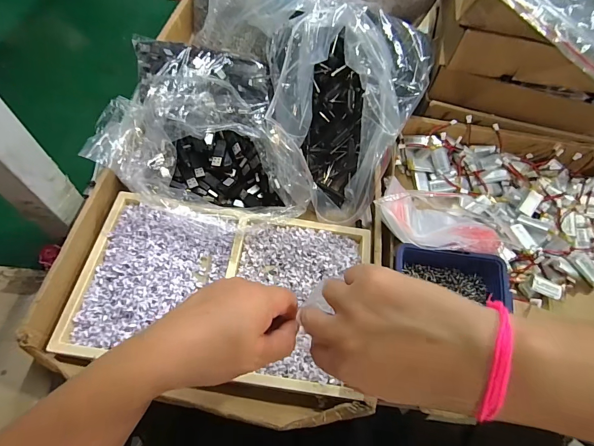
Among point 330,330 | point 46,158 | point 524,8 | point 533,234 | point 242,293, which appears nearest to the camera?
point 330,330

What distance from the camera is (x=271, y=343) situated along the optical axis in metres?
0.238

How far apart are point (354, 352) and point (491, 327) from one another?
72 millimetres

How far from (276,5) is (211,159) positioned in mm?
250

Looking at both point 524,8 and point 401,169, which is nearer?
point 524,8

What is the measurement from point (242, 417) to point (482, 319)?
25.0cm

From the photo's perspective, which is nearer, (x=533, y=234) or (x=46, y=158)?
(x=46, y=158)

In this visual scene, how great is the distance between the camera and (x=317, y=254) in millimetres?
419

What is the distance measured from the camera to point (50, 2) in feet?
2.320

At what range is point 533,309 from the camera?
1.392 feet

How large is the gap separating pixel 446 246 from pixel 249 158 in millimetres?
273

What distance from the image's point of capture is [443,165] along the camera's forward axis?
19.48 inches

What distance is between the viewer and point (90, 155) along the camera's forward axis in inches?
16.05

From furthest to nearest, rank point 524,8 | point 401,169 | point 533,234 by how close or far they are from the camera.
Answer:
point 401,169 > point 533,234 > point 524,8

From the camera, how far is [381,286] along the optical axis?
0.642 feet

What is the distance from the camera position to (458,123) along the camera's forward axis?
1.636ft

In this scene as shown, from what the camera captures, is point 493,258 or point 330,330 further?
point 493,258

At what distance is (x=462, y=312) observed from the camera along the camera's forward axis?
0.181 m

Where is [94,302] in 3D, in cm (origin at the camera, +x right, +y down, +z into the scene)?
(-22.1, 8.6, 37.1)

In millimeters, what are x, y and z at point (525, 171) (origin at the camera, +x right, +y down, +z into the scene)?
(319, -73, 487)

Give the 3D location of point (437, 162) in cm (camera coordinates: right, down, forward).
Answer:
(20.1, -8.6, 49.8)

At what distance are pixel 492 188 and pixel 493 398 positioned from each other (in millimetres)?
400

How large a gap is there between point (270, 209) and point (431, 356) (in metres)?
0.277
